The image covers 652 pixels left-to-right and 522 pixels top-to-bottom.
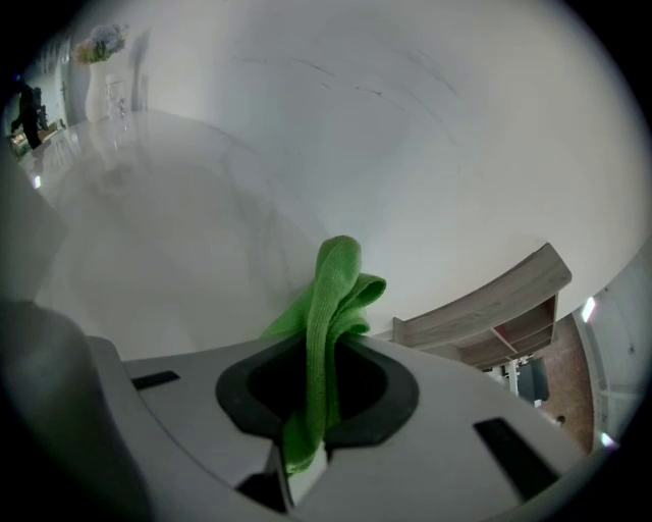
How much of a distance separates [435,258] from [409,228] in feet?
0.40

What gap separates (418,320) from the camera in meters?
0.55

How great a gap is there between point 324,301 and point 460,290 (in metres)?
0.54

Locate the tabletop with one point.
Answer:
[154, 225]

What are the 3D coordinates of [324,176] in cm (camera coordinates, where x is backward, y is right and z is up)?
(-29.2, 0.3, 16.2)

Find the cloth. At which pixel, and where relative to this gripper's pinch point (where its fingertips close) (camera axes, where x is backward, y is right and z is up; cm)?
(329,316), offset (1.3, 1.1, 1.5)

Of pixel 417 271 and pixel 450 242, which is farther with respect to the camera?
pixel 417 271

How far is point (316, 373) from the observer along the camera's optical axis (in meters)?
0.08

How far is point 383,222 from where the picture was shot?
32.8 centimetres

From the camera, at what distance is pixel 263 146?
27.0 cm

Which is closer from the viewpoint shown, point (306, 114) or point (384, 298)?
point (306, 114)

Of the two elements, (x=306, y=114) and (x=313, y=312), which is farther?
(x=306, y=114)

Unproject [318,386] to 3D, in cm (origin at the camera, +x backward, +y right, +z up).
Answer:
(-7.7, -0.3, -8.0)

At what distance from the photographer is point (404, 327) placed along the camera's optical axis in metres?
0.58

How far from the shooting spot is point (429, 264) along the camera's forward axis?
36.7cm

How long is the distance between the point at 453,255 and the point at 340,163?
13.92 inches

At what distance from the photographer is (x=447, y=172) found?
0.21m

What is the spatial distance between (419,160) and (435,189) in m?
0.07

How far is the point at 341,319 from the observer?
10.0cm
